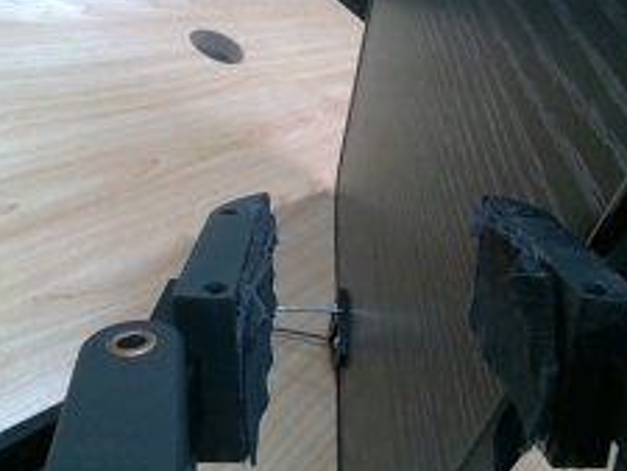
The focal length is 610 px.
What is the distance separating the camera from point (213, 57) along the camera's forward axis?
1.684ft

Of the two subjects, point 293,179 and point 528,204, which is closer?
point 528,204

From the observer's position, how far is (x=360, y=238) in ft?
1.088

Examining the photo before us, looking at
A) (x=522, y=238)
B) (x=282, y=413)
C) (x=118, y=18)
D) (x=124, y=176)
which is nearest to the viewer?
(x=522, y=238)

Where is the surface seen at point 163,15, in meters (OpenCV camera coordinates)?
(-0.131, -0.191, 0.525)

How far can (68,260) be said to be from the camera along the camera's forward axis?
31.3cm

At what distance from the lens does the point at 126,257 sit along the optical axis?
1.087 feet

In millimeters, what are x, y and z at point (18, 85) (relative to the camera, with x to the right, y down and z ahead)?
(-189, -96, 386)

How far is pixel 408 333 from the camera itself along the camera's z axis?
0.212m

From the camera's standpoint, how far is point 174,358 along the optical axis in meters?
0.069

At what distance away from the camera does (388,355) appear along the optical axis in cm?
23.8

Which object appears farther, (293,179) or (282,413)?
(293,179)

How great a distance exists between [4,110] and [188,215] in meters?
0.129

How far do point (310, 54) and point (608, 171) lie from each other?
0.540m

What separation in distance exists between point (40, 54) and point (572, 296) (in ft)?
1.407

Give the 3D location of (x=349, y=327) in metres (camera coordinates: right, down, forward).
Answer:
(0.019, 0.049, 0.326)

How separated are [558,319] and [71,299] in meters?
0.268

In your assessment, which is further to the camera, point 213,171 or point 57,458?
point 213,171

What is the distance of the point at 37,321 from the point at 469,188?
0.700 feet

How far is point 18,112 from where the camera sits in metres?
0.369

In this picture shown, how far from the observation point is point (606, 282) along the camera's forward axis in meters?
0.076

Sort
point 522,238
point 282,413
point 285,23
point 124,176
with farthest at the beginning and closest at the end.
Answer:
point 285,23 → point 124,176 → point 282,413 → point 522,238

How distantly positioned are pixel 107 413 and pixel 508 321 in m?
0.059
